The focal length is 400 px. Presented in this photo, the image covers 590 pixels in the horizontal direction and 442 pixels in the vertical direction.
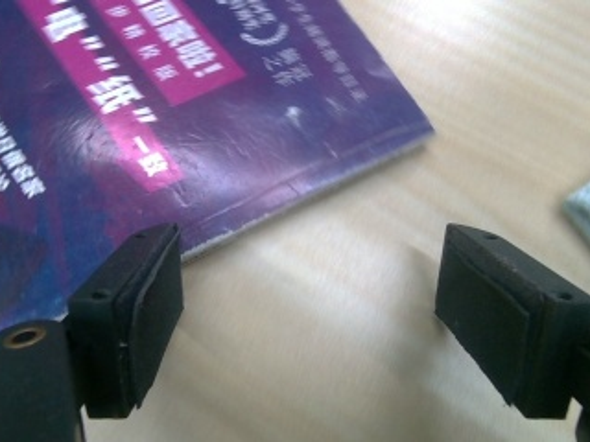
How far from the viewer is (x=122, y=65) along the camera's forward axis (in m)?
0.122

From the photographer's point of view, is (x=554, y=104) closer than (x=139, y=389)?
No

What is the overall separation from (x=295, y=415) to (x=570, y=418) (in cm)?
6.0

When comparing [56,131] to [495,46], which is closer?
[56,131]

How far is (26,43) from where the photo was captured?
0.121 metres

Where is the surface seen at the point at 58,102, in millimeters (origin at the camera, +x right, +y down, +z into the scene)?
(-71, -36, 116)

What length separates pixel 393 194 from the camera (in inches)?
4.65

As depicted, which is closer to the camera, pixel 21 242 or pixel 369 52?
pixel 21 242

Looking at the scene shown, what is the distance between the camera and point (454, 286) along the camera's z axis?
8.5cm

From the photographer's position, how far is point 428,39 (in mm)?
137

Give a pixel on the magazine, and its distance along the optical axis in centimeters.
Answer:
(113, 111), 11.7 centimeters

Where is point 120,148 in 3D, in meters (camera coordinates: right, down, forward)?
(-0.050, -0.021, 0.113)

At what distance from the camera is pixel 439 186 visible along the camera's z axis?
0.120 m

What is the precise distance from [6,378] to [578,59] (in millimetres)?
176

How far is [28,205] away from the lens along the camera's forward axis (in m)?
0.107

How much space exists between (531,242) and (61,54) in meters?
0.152

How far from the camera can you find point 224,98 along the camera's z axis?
121 millimetres

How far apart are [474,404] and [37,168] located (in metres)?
0.133
